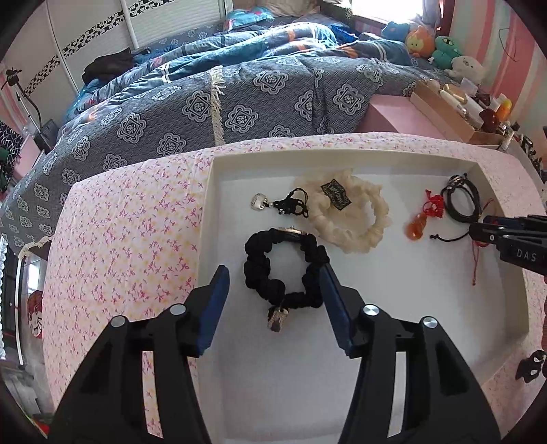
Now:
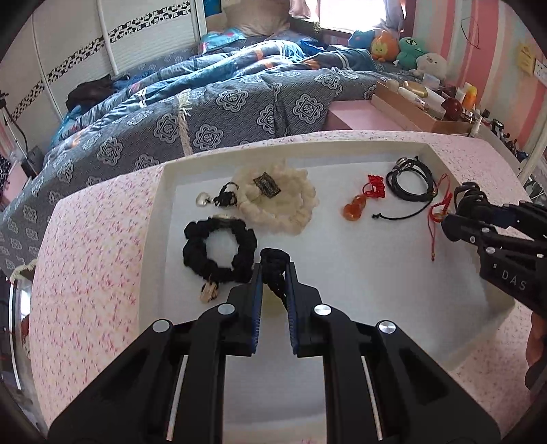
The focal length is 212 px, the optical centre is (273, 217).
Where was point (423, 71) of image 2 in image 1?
[460, 74]
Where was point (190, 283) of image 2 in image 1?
[248, 302]
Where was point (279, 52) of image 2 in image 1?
[311, 35]
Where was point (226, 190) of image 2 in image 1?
[292, 196]
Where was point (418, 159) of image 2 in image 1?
[467, 177]
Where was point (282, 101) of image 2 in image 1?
[323, 88]
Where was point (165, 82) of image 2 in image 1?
[190, 57]
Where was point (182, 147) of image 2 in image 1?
[212, 127]
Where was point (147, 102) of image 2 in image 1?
[171, 77]
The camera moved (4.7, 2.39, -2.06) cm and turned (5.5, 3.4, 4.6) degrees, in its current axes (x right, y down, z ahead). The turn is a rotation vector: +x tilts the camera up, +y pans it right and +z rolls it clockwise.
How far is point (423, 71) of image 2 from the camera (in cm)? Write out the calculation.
In image 1: (460, 74)
Lens distortion: too large to triangulate
Estimated depth ≈ 60.4 cm
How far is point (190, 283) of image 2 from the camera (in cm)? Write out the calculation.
In image 1: (248, 302)
Lens distortion: too large to triangulate
Estimated depth ≈ 15.8 cm
